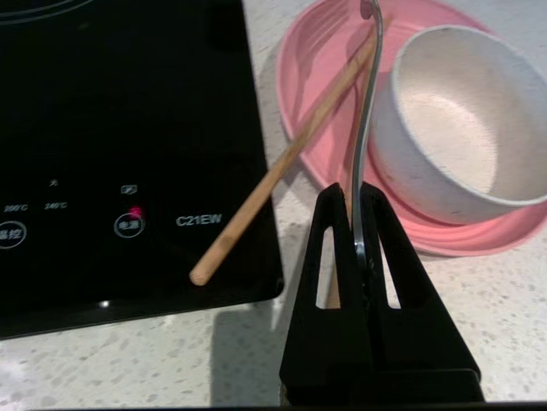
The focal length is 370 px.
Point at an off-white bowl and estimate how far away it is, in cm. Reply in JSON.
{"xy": [472, 138], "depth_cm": 24.7}
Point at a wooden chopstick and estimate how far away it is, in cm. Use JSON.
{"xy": [208, 264], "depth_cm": 15.1}
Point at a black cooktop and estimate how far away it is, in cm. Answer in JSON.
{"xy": [111, 158], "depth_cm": 19.4}
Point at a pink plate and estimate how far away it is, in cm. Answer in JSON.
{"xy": [327, 33], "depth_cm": 24.7}
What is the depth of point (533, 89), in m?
0.23
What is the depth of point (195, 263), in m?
0.18
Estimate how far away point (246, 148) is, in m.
0.21
